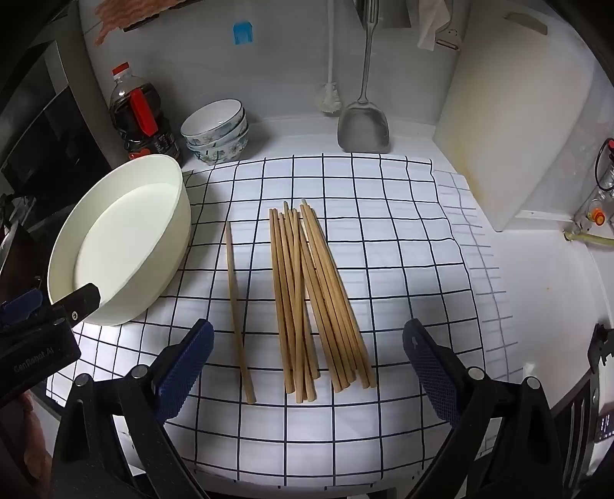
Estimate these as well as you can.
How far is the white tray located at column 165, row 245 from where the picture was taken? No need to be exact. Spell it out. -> nine inches
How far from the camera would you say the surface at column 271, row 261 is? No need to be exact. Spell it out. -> eleven inches
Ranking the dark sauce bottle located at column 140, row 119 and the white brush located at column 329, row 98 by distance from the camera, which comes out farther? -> the white brush
